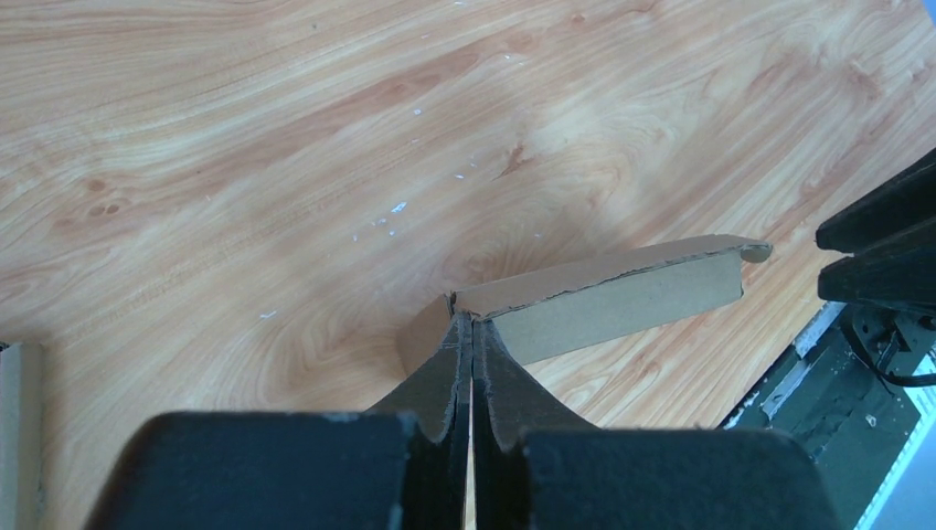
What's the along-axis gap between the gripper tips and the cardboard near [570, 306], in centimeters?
Roughly 1.1 centimeters.
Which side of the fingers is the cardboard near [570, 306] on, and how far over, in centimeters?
Estimate: 3.3 centimeters to the right.
